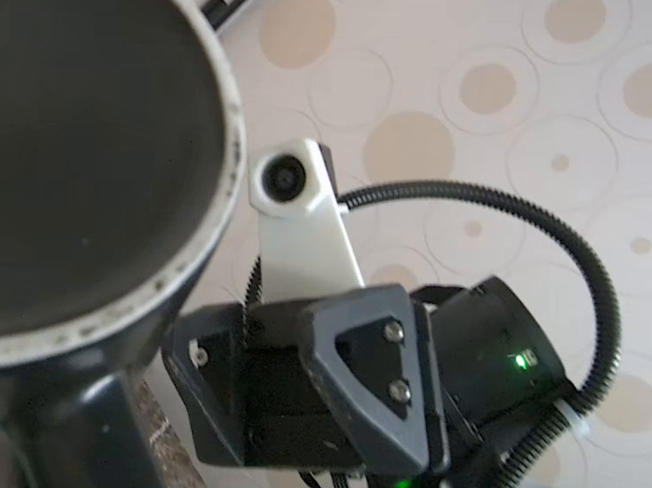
The point at 408,145 sits 31.5 inches from the camera.
The Euclidean distance from the point at 559,177 to the point at 331,321 measures 24.7 inches.
The vector from the point at 620,457 to the point at 408,145 has a length of 15.2 inches.
The point at 260,412 has a depth from the camera of 10.4 inches.
Seen from the camera, the point at 288,409 lies at a depth of 10.2 inches.
The nearer to the camera, of the point at 331,321 and the point at 163,312, is the point at 163,312.
